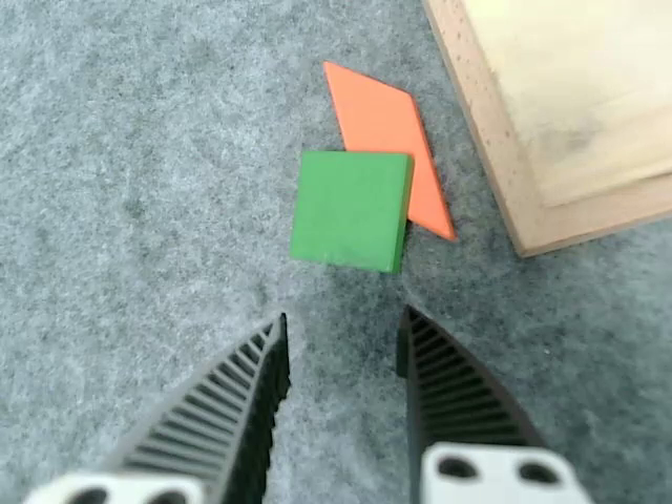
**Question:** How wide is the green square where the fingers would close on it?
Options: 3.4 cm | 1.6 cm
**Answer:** 3.4 cm

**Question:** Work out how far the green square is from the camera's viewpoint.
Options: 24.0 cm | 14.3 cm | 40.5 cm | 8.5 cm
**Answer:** 14.3 cm

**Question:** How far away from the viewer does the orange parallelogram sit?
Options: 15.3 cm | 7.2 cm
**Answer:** 15.3 cm

